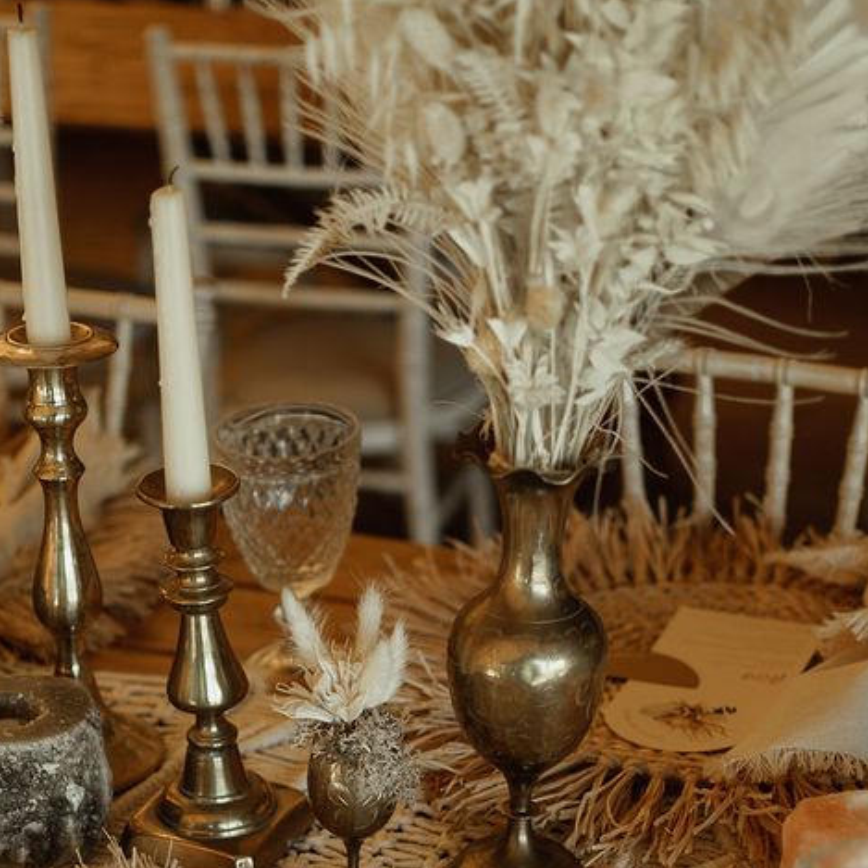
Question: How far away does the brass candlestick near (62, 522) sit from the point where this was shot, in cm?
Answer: 143.5

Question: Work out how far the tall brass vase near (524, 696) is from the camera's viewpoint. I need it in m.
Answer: 1.276

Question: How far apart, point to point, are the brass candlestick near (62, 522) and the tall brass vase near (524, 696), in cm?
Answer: 27.7

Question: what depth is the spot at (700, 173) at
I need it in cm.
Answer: 112.7

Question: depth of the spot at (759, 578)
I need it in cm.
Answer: 162.9

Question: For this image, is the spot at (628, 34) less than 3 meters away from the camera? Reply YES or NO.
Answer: YES

